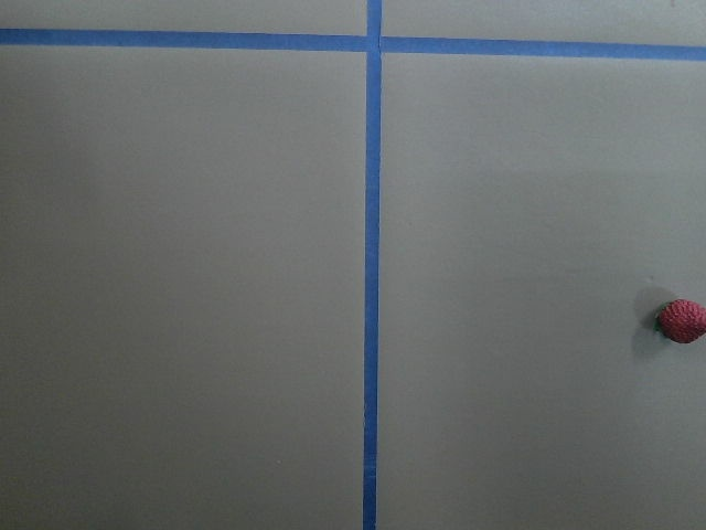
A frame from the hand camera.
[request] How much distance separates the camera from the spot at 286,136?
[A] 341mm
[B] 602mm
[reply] [A]
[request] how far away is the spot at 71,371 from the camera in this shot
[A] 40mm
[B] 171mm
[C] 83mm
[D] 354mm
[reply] [D]
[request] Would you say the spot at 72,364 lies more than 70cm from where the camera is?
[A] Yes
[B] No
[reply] [B]
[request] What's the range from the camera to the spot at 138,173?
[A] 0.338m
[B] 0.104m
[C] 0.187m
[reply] [A]
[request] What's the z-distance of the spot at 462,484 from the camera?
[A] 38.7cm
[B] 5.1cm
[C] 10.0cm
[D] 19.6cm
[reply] [A]
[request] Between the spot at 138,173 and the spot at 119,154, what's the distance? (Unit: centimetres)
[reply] 1.7cm
